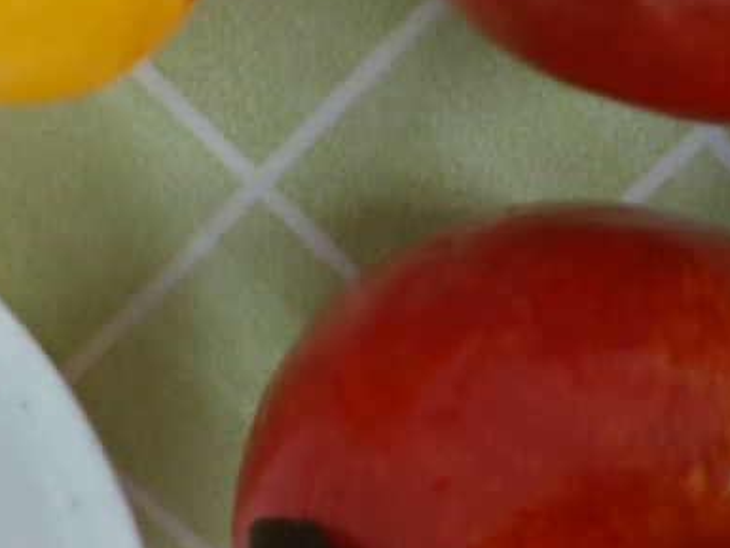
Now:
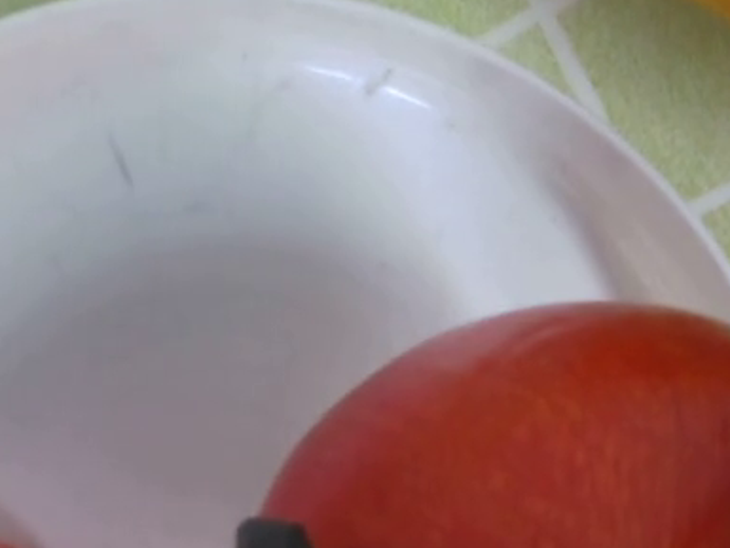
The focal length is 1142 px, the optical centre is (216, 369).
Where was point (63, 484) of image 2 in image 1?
out of view
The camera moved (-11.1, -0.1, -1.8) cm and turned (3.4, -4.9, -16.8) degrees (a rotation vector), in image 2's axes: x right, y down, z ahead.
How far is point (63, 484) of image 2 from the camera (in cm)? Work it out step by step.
Match in image 1: out of view, so can't triangulate
Estimated depth ≈ 21.8 cm
